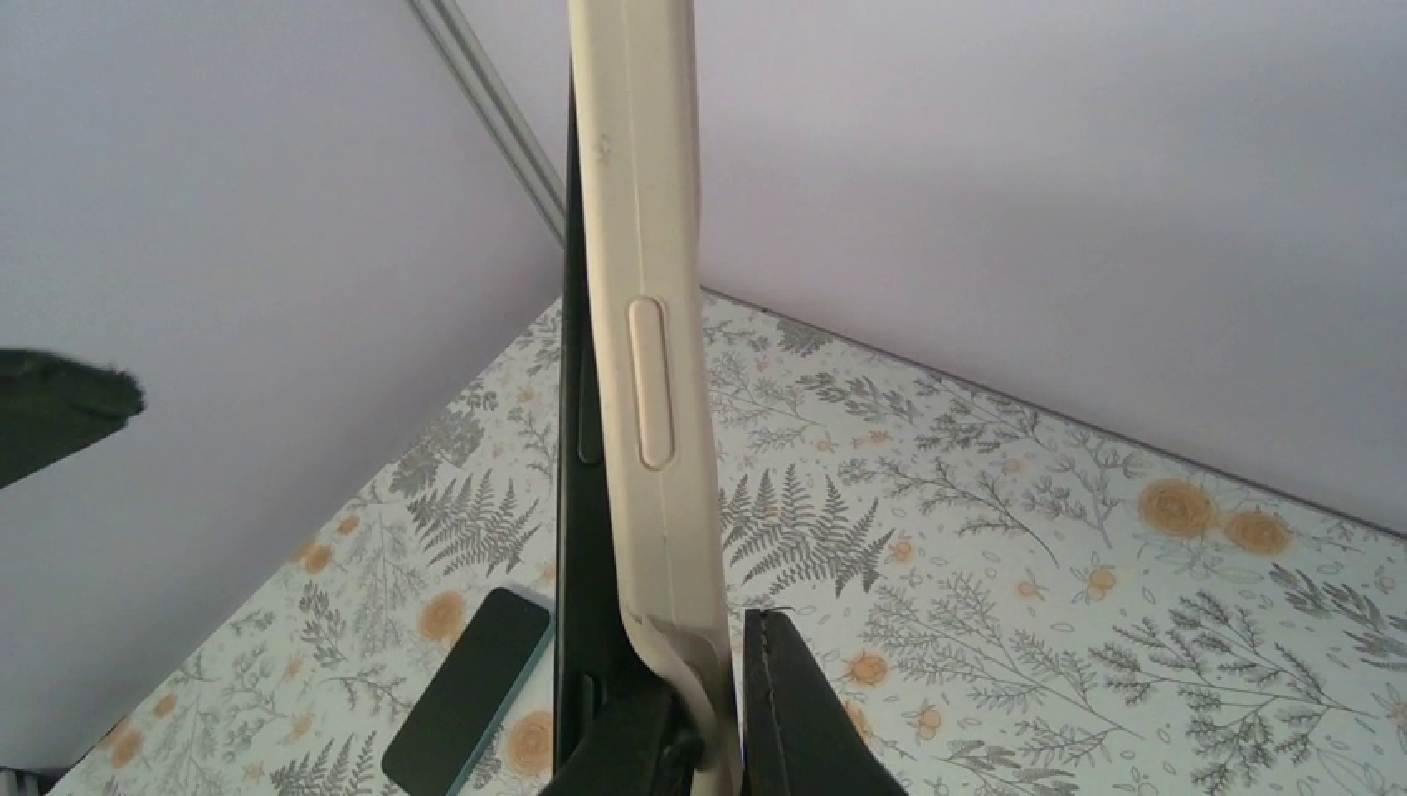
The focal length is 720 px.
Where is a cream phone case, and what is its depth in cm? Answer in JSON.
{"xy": [656, 332], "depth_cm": 7.4}
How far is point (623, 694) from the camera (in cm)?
7.1
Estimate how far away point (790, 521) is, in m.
0.515
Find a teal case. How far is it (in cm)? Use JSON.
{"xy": [468, 687], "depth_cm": 51.1}
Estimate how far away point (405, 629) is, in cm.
57.4
